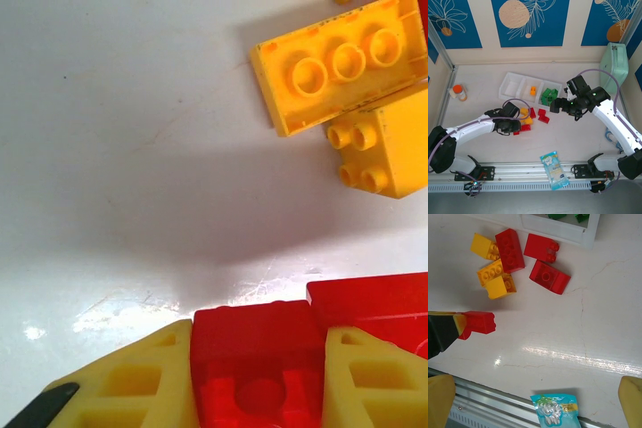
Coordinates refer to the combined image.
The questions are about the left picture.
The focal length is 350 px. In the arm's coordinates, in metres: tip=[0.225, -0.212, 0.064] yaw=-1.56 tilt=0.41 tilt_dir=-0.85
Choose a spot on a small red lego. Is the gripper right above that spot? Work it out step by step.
Small red lego: at (257, 352)
Where the gripper would land: (259, 343)
Gap right in the image ~ -0.006 m
Gap up in the image ~ 0.009 m (as if seen from straight overhead; perspective puts the point's pixel below the landing spot)
Image right, in the arm's axes = (cos(yaw), sin(yaw)) = (cos(-1.56), sin(-1.56)) = (0.011, -1.000)
Image up, in the arm's axes = (-sin(yaw), cos(yaw)) = (1.000, 0.011)
Move = gap right * image right + gap up * image up = -0.006 * (0.011, -1.000) + 0.009 * (1.000, 0.011) = (0.009, 0.006) m
New position = tip + move = (0.225, -0.212) + (0.009, 0.006) = (0.234, -0.206) m
Distance to move = sqrt(0.009**2 + 0.006**2) = 0.011 m
Lined up (within 0.02 m)? 0.011 < 0.02, so yes
